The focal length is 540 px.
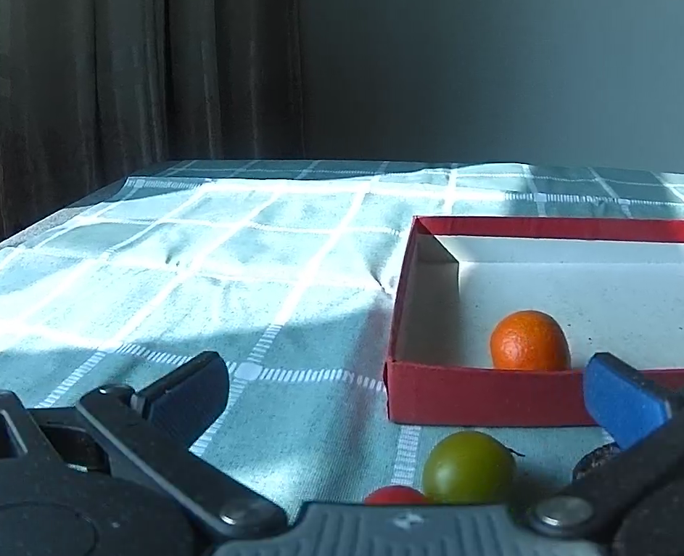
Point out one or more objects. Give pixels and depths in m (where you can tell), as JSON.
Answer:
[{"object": "red-rimmed box", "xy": [495, 390], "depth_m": 0.217}, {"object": "green tomato", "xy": [468, 466], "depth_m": 0.175}, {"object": "orange", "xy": [529, 340], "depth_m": 0.221}, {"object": "red tomato", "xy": [397, 495]}]

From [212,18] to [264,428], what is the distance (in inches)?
38.58

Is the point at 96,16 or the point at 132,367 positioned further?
the point at 96,16

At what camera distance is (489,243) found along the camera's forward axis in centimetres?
38.3

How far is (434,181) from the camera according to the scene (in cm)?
59.5

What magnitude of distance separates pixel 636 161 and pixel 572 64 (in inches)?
10.38

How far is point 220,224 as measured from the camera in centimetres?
48.3

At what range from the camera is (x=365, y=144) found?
1.349m

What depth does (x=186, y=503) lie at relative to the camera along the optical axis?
68 mm

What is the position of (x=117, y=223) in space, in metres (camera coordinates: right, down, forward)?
(-0.223, -0.050, 0.503)

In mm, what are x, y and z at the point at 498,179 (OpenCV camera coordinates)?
(179, -112, 596)

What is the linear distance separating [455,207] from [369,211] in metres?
0.084

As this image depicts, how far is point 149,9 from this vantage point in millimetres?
857

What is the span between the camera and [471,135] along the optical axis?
1.220m

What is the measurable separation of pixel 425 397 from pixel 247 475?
0.082 meters

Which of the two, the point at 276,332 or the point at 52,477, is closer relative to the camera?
the point at 52,477

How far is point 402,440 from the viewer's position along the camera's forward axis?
0.230 metres

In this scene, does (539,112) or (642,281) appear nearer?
(642,281)
